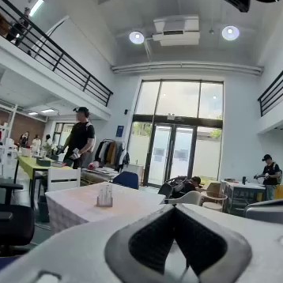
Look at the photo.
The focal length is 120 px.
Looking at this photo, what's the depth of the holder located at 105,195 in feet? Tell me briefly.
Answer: About 2.5 ft.
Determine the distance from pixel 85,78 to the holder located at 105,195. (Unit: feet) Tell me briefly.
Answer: Looks like 15.1 ft.
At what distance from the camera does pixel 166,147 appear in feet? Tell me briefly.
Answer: Its depth is about 13.9 ft.
